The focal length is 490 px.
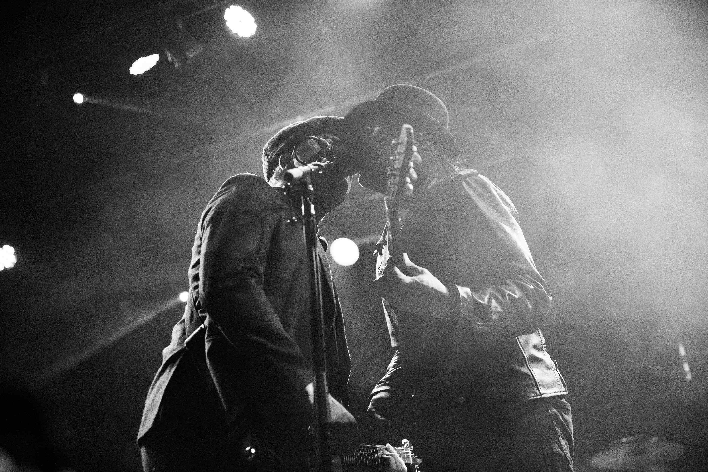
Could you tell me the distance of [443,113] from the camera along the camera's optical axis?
142 inches

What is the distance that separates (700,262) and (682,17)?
9.21 feet

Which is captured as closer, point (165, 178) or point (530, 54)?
point (530, 54)

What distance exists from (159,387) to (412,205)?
1654mm

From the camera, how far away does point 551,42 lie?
573 cm

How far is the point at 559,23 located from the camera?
564 centimetres

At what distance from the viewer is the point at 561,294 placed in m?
6.31

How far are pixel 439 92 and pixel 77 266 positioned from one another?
5922 millimetres

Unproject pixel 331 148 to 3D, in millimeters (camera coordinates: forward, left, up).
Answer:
(2838, 130, 509)

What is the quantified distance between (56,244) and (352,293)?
4.64m

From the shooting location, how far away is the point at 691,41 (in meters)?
5.56

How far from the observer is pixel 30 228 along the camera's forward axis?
752 centimetres

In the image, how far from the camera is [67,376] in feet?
23.4

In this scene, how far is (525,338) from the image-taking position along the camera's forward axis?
95.5 inches

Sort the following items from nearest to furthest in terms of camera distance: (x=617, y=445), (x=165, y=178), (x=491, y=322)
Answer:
(x=491, y=322) → (x=617, y=445) → (x=165, y=178)

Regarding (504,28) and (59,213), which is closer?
(504,28)

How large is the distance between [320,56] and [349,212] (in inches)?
82.7

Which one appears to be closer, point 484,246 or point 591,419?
point 484,246

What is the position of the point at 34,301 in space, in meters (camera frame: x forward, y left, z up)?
(7.51, 4.89, -1.00)

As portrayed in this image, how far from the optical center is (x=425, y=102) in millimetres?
3555

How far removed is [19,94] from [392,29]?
4.87 metres

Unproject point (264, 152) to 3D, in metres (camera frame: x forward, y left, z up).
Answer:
(3.20, 0.59, 0.55)

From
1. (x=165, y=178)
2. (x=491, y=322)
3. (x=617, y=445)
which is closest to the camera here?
(x=491, y=322)
